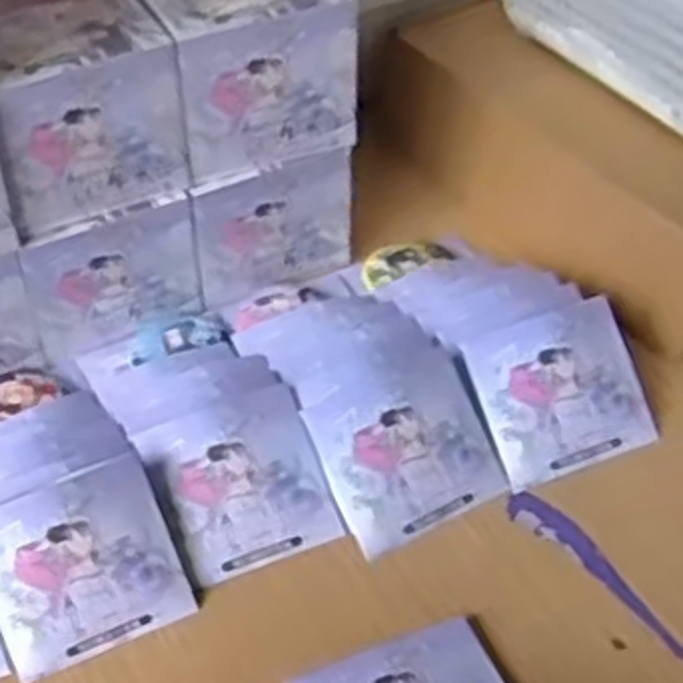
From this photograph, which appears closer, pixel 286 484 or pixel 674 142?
pixel 286 484

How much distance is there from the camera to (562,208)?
73.9 cm

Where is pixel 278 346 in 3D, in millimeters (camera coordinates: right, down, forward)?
(-37, 4, 650)

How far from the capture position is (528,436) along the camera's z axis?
620 millimetres

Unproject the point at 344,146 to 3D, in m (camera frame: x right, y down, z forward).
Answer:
(0.000, -0.114, 0.698)

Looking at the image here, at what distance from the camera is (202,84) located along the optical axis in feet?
2.074

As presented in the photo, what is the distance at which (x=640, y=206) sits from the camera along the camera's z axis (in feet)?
2.230

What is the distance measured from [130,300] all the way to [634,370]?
0.295 metres

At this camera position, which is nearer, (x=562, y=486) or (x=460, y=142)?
(x=562, y=486)

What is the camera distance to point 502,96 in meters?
0.777

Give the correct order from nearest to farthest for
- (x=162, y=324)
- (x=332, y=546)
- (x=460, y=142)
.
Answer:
(x=332, y=546), (x=162, y=324), (x=460, y=142)

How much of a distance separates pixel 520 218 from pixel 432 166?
8.9cm

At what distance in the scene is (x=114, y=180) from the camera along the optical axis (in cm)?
63.6

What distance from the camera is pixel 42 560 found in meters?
0.518

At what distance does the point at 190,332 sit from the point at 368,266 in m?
0.129

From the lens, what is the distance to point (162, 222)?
66.8cm

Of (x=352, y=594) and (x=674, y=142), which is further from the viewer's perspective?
(x=674, y=142)

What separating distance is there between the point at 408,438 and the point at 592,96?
0.287 m

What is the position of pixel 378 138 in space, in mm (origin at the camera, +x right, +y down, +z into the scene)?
(25, -147, 866)

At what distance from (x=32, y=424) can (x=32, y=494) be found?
8.3cm

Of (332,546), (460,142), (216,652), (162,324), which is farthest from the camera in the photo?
(460,142)

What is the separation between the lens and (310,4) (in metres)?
0.634

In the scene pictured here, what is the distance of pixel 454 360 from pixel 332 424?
81 millimetres
